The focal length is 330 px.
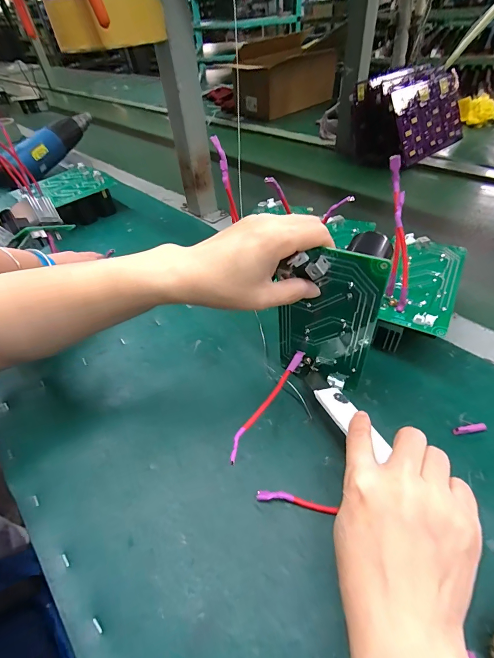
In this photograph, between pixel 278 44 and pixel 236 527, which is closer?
pixel 236 527

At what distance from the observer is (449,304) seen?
0.313 meters

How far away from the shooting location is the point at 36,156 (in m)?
0.707

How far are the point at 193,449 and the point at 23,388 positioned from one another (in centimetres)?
19.9

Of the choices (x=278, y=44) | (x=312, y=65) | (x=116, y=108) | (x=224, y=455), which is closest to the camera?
(x=224, y=455)

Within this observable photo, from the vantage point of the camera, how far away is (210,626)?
20.8cm

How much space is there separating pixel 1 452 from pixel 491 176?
0.865 m

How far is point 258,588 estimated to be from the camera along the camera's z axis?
0.220 m

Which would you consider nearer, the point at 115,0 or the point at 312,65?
the point at 115,0

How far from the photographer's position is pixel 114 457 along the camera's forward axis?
0.296 metres

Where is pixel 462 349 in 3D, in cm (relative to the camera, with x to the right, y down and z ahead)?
(22.2, 2.1, 33.9)

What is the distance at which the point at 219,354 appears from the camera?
36.7 cm

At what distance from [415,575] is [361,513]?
0.033 m

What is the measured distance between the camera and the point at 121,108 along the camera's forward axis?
4.424 feet

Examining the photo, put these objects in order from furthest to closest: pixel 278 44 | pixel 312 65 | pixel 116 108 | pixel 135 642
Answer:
pixel 116 108, pixel 278 44, pixel 312 65, pixel 135 642

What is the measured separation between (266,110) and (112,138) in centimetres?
48.6

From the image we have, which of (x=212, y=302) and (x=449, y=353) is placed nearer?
(x=212, y=302)

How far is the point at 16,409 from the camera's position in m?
0.333

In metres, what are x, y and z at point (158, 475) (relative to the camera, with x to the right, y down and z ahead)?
(-0.076, 0.126, 0.283)

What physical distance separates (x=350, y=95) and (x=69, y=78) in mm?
2314

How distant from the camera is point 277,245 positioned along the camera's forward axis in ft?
0.677

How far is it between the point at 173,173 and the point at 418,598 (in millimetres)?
1039

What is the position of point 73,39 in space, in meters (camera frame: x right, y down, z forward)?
(-0.186, -0.309, 0.351)
